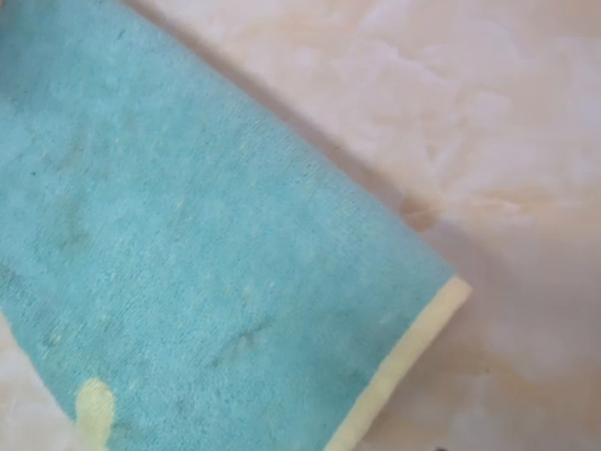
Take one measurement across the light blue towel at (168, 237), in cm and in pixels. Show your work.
True size ≈ 14.0 cm
Opposite edges: (49, 388), (268, 112)
Size in the image = √((268 - 49)² + (388 - 112)²) = 352 px
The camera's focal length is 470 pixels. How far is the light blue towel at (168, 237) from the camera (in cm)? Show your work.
Distance = focal length × true size / size in the image = 470 × 14.0 / 352 = 18.7 cm
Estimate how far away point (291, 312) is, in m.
0.16
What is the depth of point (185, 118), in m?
0.19
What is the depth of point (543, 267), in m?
0.15
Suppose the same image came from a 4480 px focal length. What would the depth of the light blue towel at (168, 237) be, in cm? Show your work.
Distance = focal length × true size / size in the image = 4480 × 14.0 / 352 = 178.2 cm
